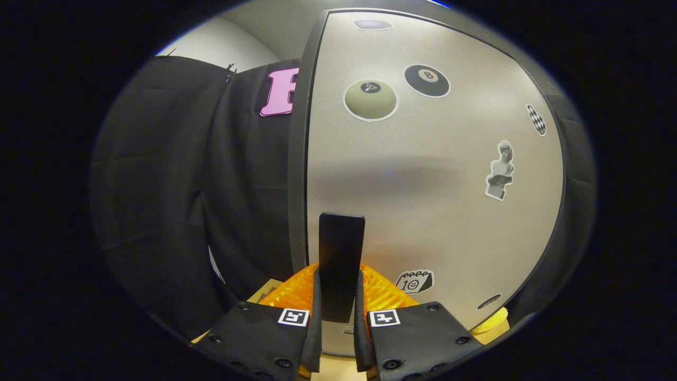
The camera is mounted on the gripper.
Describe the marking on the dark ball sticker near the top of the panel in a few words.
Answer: An 8 in a pale circle
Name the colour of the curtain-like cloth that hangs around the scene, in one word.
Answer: Black
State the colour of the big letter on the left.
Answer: The big letter on the left is pink.
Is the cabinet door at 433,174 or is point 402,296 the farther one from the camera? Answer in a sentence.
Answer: Of the two, the cabinet door at 433,174 and point 402,296, the farther is the cabinet door at 433,174.
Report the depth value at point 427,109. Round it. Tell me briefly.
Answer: The photo places point 427,109 at a depth of 12 cm.
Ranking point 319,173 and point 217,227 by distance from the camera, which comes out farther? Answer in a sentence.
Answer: Of point 319,173 and point 217,227, the more distant from the viewpoint is point 217,227.
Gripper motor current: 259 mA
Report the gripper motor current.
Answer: 259 mA
